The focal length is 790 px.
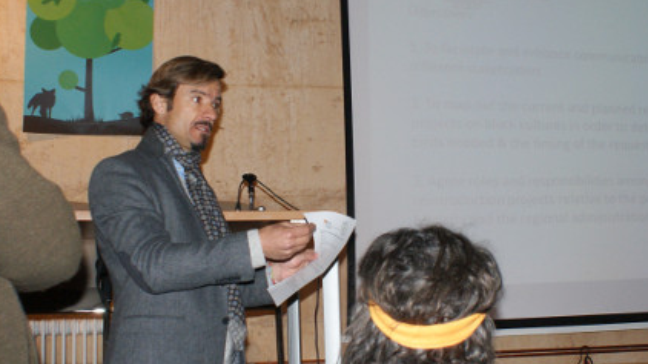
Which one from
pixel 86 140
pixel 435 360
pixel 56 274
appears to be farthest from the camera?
pixel 86 140

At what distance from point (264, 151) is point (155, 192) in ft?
5.69

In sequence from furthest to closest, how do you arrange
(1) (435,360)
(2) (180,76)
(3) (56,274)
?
1. (2) (180,76)
2. (1) (435,360)
3. (3) (56,274)

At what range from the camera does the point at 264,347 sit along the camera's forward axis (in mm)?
3700

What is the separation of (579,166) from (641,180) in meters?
0.34

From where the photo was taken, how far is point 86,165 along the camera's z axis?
3604 millimetres

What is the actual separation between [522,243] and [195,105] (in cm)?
208

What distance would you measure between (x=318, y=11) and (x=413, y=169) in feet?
2.98

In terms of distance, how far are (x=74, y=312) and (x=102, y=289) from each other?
0.30 metres

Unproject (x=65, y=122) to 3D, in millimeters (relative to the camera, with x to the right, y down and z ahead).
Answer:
(-1145, -270, 3600)

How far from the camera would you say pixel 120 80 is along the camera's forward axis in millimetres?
3628

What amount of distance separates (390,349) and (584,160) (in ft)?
9.51

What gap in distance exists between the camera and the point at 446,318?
131 cm

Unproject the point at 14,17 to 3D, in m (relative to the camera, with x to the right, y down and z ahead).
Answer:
(-1.38, -0.74, 3.61)

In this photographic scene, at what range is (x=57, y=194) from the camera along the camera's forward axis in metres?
1.06

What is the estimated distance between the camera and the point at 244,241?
1.89 m

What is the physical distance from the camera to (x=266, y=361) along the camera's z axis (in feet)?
12.1

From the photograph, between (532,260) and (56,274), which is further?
(532,260)

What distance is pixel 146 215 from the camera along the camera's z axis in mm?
1976

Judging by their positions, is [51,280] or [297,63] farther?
[297,63]

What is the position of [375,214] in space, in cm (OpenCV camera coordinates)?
(24, 15, 365)

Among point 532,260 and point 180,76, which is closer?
point 180,76

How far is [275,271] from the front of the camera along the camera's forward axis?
2.23m
